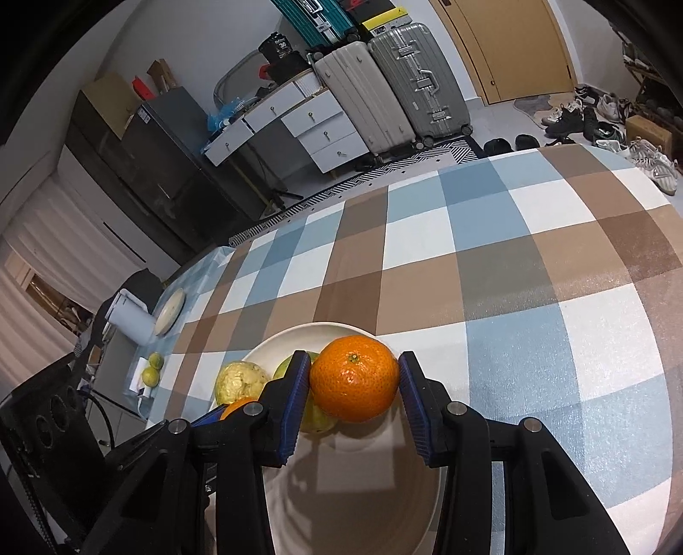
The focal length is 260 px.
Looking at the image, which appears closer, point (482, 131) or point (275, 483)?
point (275, 483)

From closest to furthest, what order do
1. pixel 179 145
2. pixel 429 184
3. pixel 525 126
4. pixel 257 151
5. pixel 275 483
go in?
pixel 275 483 < pixel 429 184 < pixel 525 126 < pixel 179 145 < pixel 257 151

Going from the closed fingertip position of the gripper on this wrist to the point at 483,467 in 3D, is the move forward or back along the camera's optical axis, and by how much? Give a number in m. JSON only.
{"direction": "back", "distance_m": 0.078}

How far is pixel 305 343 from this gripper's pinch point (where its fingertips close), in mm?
81

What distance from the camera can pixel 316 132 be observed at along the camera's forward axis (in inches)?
55.21

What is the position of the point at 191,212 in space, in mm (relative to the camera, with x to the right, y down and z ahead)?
(-1481, -759, 1985)

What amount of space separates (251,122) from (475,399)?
1827 mm

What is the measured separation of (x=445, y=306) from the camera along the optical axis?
0.586ft

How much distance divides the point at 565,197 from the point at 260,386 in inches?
12.11

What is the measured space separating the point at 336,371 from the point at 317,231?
26.5 centimetres

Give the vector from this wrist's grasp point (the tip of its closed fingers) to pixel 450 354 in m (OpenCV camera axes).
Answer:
(0.060, 0.001, 0.027)

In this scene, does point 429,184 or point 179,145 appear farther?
point 179,145

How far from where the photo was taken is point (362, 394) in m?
0.108

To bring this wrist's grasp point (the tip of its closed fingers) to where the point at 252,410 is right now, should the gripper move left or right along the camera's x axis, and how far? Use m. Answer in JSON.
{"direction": "left", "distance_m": 0.034}

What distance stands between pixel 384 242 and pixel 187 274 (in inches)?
42.17

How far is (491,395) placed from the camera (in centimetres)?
12.7

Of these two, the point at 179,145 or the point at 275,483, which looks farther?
the point at 179,145

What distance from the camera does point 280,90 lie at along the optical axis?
3.833 ft

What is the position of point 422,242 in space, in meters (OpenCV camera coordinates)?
(0.063, -0.048, 0.228)

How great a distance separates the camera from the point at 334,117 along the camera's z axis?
131.0cm

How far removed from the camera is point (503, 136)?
3.603 feet

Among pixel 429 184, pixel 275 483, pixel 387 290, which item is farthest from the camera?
pixel 429 184

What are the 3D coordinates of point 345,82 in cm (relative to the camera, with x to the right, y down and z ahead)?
(-4.3, -119.3, 111.0)

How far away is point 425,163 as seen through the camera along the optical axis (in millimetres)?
1276

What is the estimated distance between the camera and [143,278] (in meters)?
1.372

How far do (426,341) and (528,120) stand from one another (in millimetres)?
1774

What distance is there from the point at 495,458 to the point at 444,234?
193 mm
